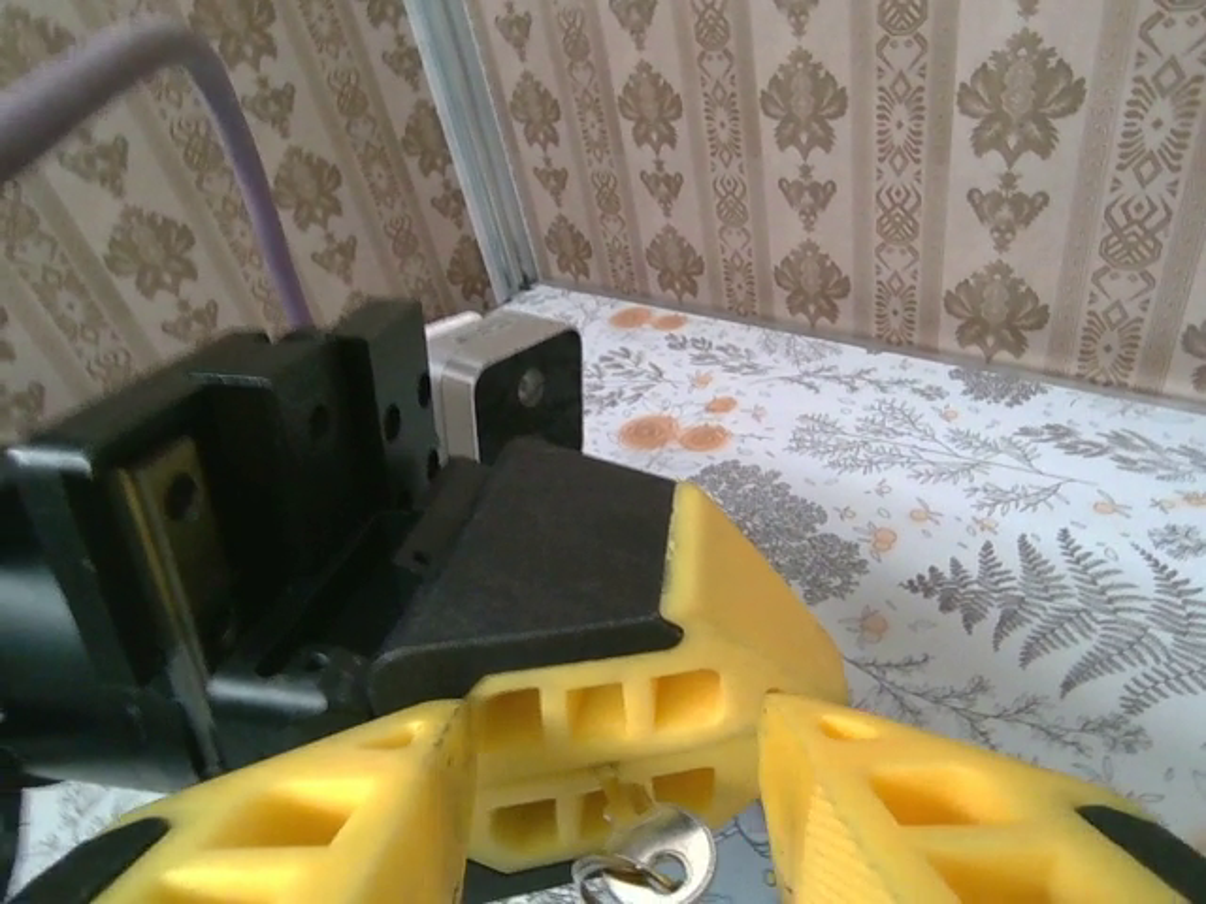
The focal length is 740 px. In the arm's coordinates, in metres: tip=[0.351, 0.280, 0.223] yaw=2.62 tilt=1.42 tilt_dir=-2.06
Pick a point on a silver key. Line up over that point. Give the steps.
Silver key: at (651, 871)
Going straight down, the gripper lands at: (624, 752)
Error right in the picture ≈ -0.002 m
Error up in the picture ≈ -0.002 m
Picture right, in the arm's axes = (cos(yaw), sin(yaw)) = (cos(2.62), sin(2.62)) = (-0.867, 0.498)
Picture up, in the arm's axes = (-sin(yaw), cos(yaw)) = (-0.498, -0.867)
Move = error right × picture right + error up × picture up = -0.002 × (-0.867, 0.498) + (-0.002) × (-0.498, -0.867) = (0.003, 0.001) m
New position = tip + move = (0.351, 0.280) + (0.003, 0.001) = (0.354, 0.281) m
Length of the move = √(0.003² + 0.001²) = 0.003 m
Lined up before moving (within 0.02 m)? 0.003 < 0.02, so yes
